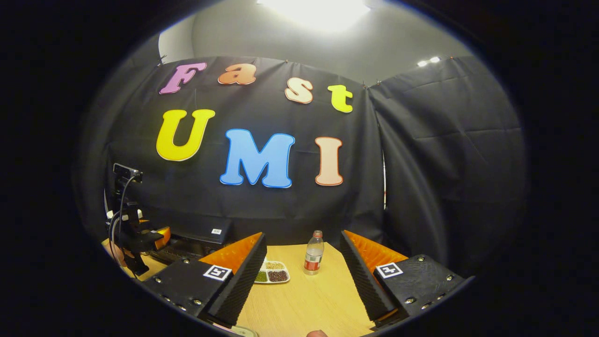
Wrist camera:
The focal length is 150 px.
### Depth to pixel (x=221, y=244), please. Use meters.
0.324

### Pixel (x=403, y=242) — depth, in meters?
0.703

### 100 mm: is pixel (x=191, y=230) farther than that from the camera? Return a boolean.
true

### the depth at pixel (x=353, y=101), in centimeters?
96.5

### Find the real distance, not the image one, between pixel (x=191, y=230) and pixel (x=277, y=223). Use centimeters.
42.6

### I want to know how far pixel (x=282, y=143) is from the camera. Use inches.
28.7

